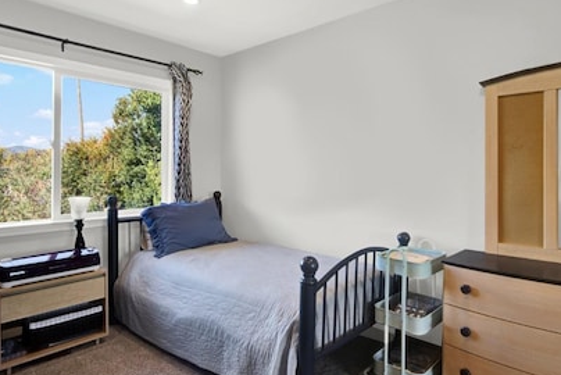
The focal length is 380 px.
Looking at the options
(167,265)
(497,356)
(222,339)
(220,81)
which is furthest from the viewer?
(220,81)

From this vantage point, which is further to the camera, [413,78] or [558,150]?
[413,78]

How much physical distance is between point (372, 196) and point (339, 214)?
350 mm

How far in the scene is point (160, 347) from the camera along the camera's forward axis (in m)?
2.79

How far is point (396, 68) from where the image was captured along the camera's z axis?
2.70m

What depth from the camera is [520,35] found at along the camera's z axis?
2.17m

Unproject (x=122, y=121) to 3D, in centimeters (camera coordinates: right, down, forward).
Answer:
(-142, -60, 354)

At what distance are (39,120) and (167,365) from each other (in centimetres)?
212

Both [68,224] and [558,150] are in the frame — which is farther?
[68,224]

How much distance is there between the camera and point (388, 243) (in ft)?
9.15

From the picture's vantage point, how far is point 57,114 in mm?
3148

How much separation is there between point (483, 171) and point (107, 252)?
298 cm

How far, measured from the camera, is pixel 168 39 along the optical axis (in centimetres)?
364

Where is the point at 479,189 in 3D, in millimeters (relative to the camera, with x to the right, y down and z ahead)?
(1257, 11, 2325)

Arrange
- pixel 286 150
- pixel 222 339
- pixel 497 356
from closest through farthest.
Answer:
pixel 497 356 < pixel 222 339 < pixel 286 150

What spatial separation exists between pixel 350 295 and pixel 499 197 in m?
1.07

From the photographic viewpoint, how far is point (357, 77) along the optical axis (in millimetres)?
2928

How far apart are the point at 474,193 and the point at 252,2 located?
2.05 metres

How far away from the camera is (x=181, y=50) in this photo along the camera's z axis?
3.78m

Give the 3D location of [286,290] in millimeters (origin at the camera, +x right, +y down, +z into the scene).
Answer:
(42, 586, 2184)

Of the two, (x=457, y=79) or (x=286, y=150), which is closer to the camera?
(x=457, y=79)

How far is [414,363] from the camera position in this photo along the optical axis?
2290mm

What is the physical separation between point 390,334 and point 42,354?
7.72ft
